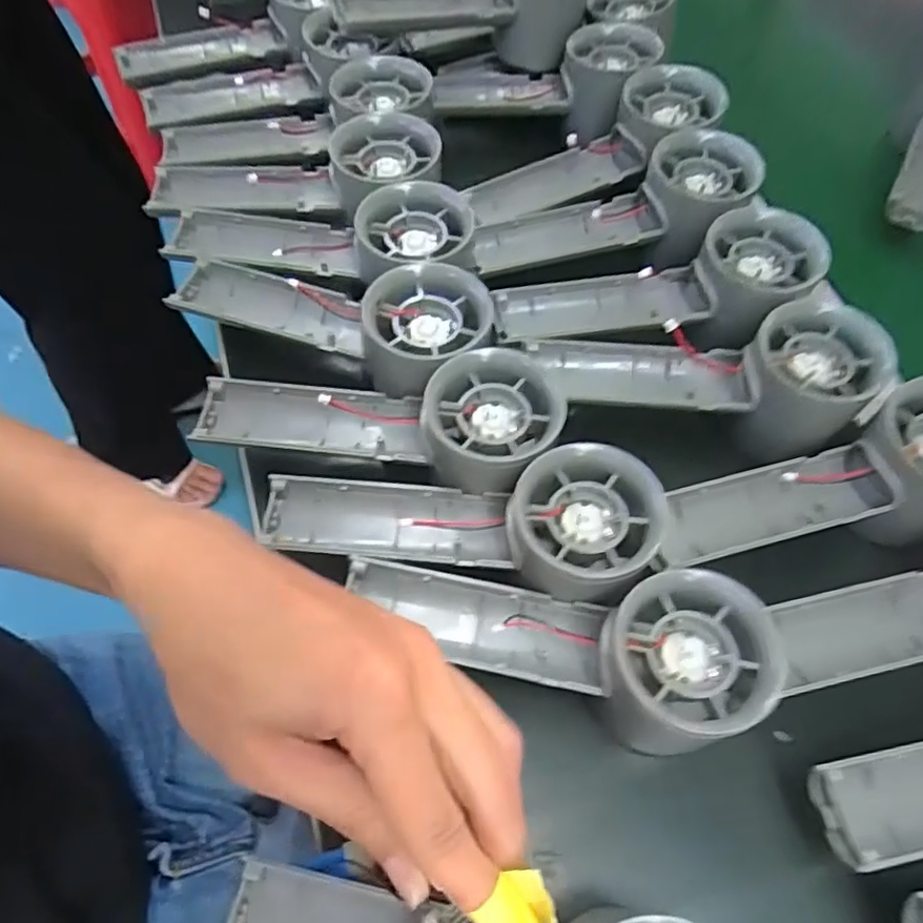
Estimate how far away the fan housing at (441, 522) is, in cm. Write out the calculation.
Edge pixels: (261, 522), (668, 522)
Real size ≈ 16.8 cm
Size in pixels = 668 − 261 = 407 px
Focal length ≈ 650 px
Depth = focal length × real size ÷ size in pixels = 650 × 16.8 ÷ 407 = 26.8 cm
